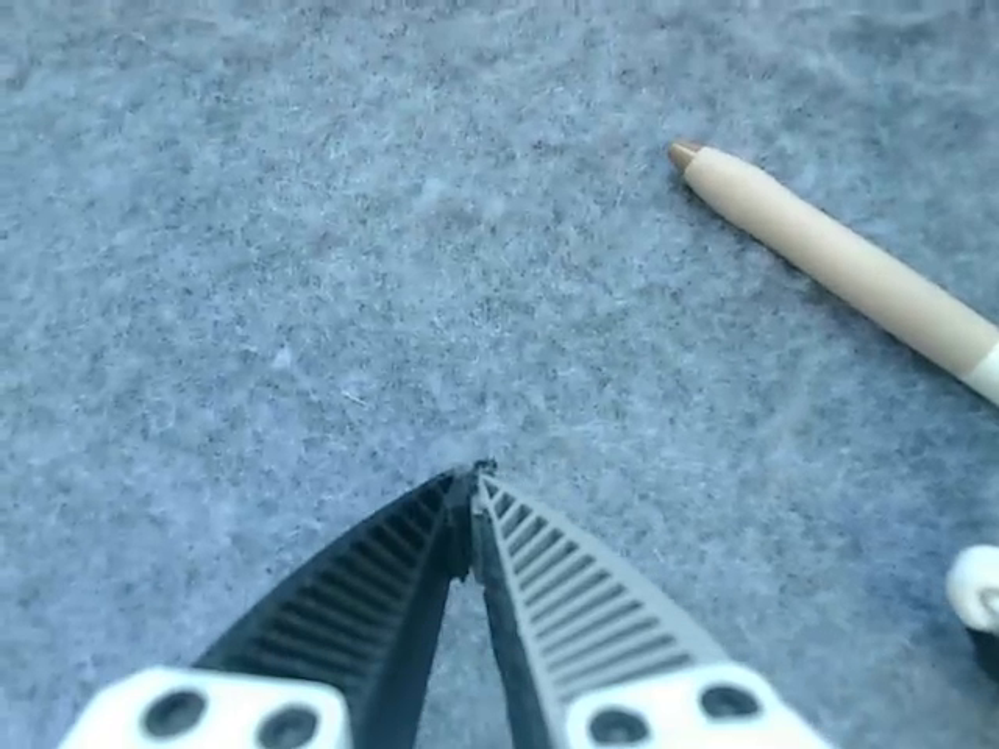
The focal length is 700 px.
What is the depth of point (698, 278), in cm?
14.1
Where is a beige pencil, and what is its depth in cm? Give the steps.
Pixel: (843, 259)
Endpoints: (827, 287), (861, 237)
Size in the image = sqrt((861 - 827)^2 + (287 - 237)^2) = 60 px
Physical size: about 1.1 cm
Depth = focal length * physical size / size in the image = 700 * 1.1 / 60 = 12.8 cm
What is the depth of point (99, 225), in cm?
17.4
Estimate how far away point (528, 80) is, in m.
0.153
